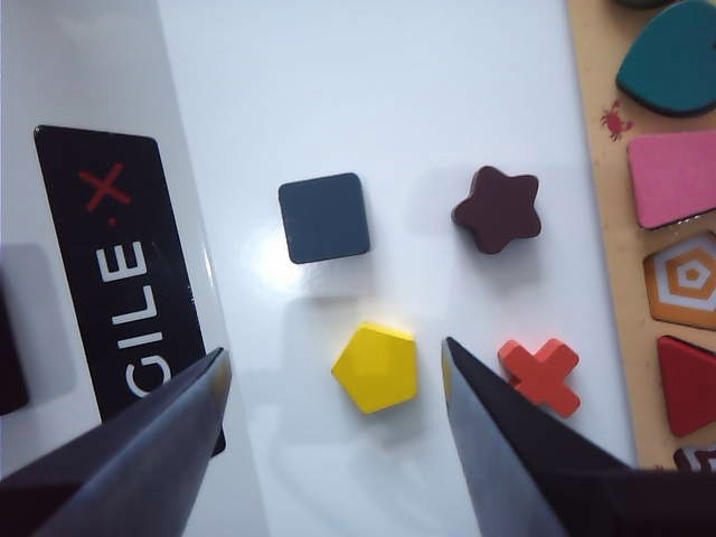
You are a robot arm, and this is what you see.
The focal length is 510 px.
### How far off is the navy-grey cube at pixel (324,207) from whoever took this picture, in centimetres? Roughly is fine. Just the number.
20

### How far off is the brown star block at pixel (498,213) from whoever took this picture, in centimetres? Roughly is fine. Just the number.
19

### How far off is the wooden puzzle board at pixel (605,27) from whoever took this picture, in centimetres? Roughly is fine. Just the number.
18

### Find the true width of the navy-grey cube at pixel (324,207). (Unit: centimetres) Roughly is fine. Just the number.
3

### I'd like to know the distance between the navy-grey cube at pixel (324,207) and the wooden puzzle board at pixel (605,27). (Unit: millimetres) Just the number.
121

